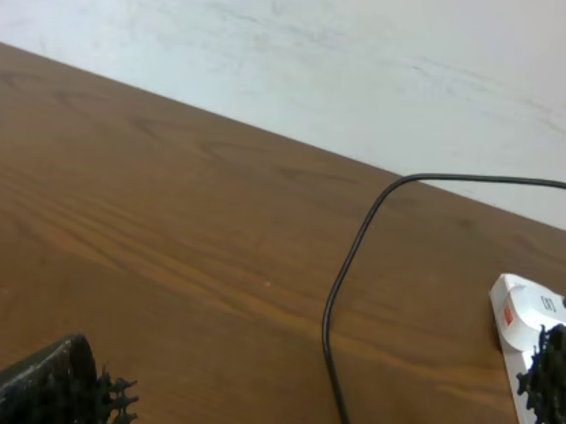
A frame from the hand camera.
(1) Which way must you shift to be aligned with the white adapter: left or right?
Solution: Right, judging by the image.
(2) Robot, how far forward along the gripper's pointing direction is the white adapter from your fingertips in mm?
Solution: That'd be 203 millimetres.
